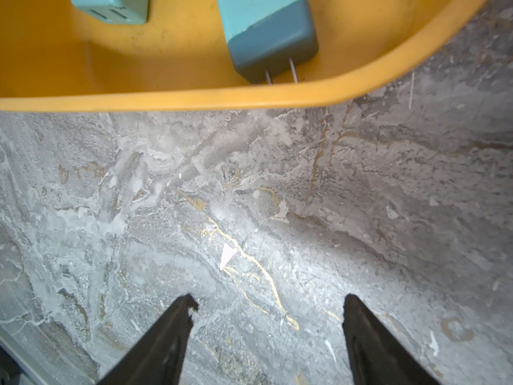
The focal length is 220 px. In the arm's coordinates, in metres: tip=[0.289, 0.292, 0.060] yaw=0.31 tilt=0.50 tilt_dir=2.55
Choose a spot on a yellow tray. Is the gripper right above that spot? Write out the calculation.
Yellow tray: at (44, 58)
Where the gripper would land: (296, 265)
Gap right in the picture ~ -0.167 m
Gap up in the picture ~ 0.123 m
Picture right, in the arm's axes = (cos(yaw), sin(yaw)) = (cos(0.31), sin(0.31)) = (0.952, 0.305)
Picture up, in the arm's axes = (-sin(yaw), cos(yaw)) = (-0.305, 0.952)
Move = gap right * picture right + gap up * picture up = -0.167 * (0.952, 0.305) + 0.123 * (-0.305, 0.952) = (-0.196, 0.066) m
Goal = tip + move = (0.289, 0.292) + (-0.196, 0.066) = (0.093, 0.358) m
Distance to move = sqrt((-0.196)**2 + 0.066**2) = 0.207 m
Lined up (within 0.02 m)? 0.207 >= 0.02, so no
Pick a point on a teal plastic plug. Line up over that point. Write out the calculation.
Teal plastic plug: at (117, 4)
Where the gripper would land: (296, 265)
Gap right in the picture ~ -0.104 m
Gap up in the picture ~ 0.146 m
Picture right, in the arm's axes = (cos(yaw), sin(yaw)) = (cos(0.31), sin(0.31)) = (0.952, 0.305)
Picture up, in the arm's axes = (-sin(yaw), cos(yaw)) = (-0.305, 0.952)
Move = gap right * picture right + gap up * picture up = -0.104 * (0.952, 0.305) + 0.146 * (-0.305, 0.952) = (-0.144, 0.107) m
Goal = tip + move = (0.289, 0.292) + (-0.144, 0.107) = (0.145, 0.399) m
Distance to move = sqrt((-0.144)**2 + 0.107**2) = 0.179 m
Lined up before moving (within 0.02 m)? 0.179 >= 0.02, so no
